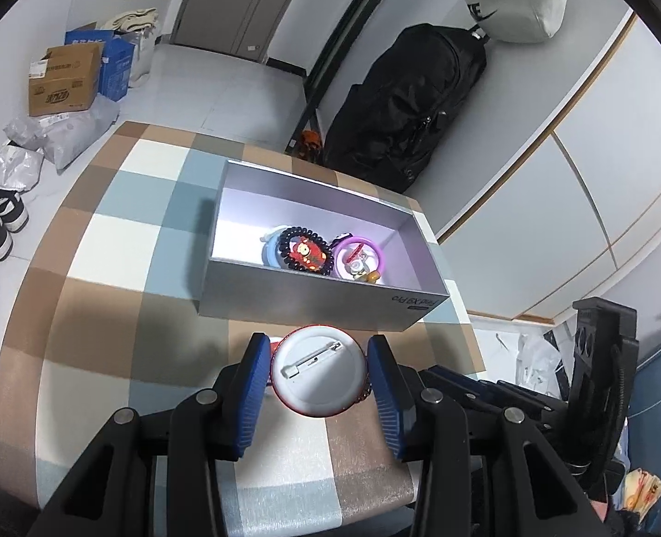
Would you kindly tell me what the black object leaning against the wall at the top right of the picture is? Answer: It is a black backpack.
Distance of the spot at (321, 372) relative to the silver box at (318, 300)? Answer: Approximately 2.9 inches.
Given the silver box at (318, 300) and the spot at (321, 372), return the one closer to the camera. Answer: The spot at (321, 372).
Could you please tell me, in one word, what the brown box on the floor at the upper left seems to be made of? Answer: Cardboard
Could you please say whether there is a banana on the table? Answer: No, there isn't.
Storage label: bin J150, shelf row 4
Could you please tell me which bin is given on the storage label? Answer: Bin J150
